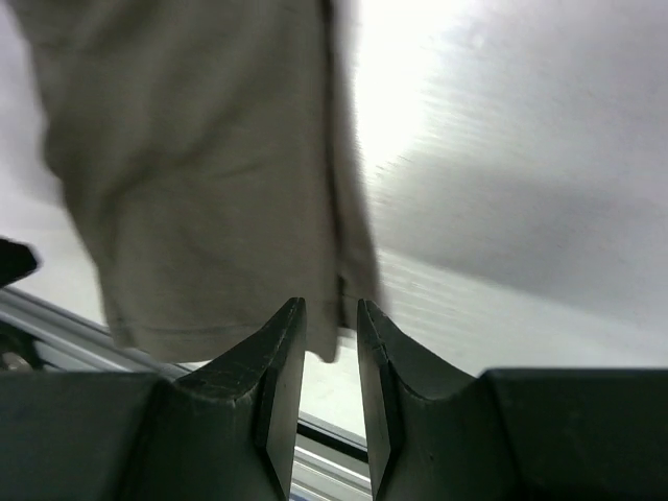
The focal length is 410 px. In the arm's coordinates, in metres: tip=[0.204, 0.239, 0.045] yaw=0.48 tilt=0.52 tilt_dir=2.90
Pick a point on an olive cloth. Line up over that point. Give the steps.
Olive cloth: pixel (198, 150)
Where the gripper would land: (360, 249)
Offset right in the picture ≈ -0.073 m
Offset up in the picture ≈ 0.037 m
Picture right, in the arm's axes = (cos(yaw), sin(yaw)) = (cos(0.48), sin(0.48)) = (0.887, 0.462)
Picture up, in the arm's axes = (-sin(yaw), cos(yaw)) = (-0.462, 0.887)
Move = offset right * picture right + offset up * picture up = -0.073 * (0.887, 0.462) + 0.037 * (-0.462, 0.887) = (-0.082, -0.001) m
Goal = tip + move = (0.204, 0.239) + (-0.082, -0.001) = (0.122, 0.238) m
Length of the move = sqrt((-0.082)^2 + (-0.001)^2) = 0.082 m
Lined up before moving (within 0.02 m)? 0.082 >= 0.02, so no
